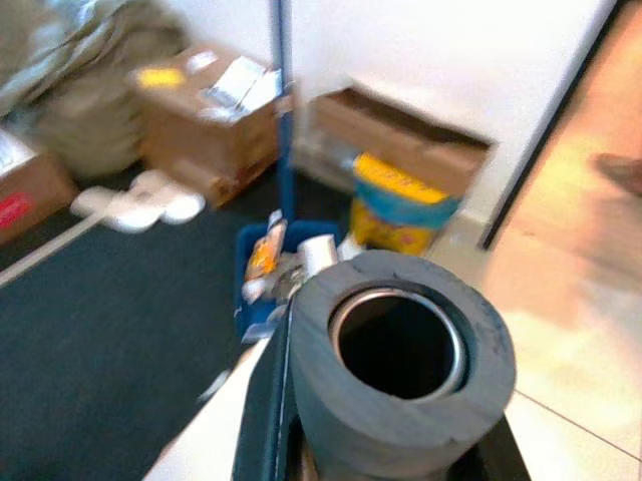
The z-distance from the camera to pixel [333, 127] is 99.4 cm.
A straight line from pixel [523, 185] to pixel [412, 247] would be 30.1 cm long.
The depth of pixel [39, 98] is 102.7 cm.
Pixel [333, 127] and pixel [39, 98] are 74.7 cm apart.
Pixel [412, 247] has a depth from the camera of 102.4 cm.
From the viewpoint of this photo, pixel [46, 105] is 103.8 cm away.
